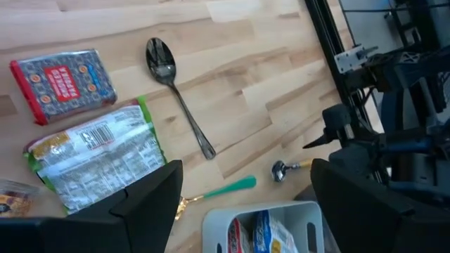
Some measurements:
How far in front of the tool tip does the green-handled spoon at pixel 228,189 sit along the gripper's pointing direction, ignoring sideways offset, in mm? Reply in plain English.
In the pointing direction, the distance still to close between the jaws and the green-handled spoon at pixel 228,189 is 232 mm.
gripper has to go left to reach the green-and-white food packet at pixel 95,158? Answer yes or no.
Yes
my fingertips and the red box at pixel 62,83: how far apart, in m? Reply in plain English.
Distance from the claw tips to the red box at pixel 62,83 is estimated at 0.238 m.
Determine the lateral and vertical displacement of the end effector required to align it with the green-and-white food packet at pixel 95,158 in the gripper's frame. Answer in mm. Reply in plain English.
The alignment correction needed for the green-and-white food packet at pixel 95,158 in gripper coordinates is 157 mm left and 61 mm down.
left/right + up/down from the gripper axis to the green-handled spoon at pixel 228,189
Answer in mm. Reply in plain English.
To line the gripper up with the green-handled spoon at pixel 228,189 in its own frame, it should move 8 mm left and 174 mm down.
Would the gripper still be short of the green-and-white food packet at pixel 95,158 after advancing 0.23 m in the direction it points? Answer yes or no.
No
